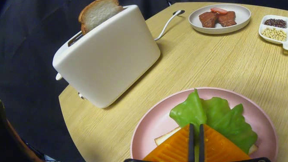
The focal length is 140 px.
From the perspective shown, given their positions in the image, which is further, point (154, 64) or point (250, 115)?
point (154, 64)

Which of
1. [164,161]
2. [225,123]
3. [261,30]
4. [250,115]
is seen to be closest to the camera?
[164,161]

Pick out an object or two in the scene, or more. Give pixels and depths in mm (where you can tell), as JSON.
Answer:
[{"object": "leafy greens", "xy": [219, 117], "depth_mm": 143}, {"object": "pink plate", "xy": [149, 124], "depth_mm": 235}, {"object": "white toaster", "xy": [111, 58], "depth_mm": 284}, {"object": "bread slice", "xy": [165, 136]}]

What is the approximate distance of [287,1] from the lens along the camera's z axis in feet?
0.881

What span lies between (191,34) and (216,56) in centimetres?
15.2

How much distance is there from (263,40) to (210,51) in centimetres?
14.7

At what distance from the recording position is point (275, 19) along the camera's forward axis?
0.829 ft

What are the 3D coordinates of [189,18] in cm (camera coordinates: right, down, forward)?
(13.9, -24.5, 42.4)

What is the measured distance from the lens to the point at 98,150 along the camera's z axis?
282mm

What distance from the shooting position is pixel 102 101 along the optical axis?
12.38 inches

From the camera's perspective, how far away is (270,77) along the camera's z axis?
0.617 feet

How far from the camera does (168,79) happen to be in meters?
0.328

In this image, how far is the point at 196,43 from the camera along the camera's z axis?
1.191 feet

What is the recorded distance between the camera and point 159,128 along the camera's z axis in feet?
0.754

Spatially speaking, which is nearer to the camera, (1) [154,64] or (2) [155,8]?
(1) [154,64]

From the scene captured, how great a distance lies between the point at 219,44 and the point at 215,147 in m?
0.314

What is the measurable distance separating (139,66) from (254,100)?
10.26 inches

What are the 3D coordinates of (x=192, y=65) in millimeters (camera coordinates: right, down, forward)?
(113, -41, 318)
